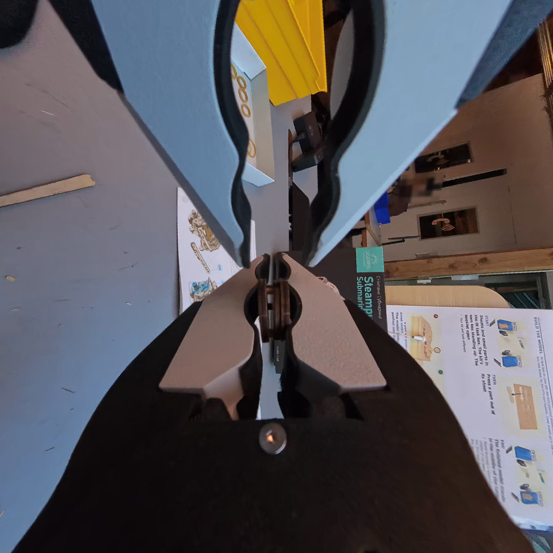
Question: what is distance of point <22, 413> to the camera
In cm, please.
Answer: 14.0 cm.

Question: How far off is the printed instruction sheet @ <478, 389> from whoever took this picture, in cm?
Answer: 35.0 cm.

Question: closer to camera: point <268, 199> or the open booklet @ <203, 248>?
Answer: The open booklet @ <203, 248>.

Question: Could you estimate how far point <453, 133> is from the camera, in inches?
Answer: 158.6 in.

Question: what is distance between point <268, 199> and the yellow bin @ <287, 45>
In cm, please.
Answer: 21.4 cm.

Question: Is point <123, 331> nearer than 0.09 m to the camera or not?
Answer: No.

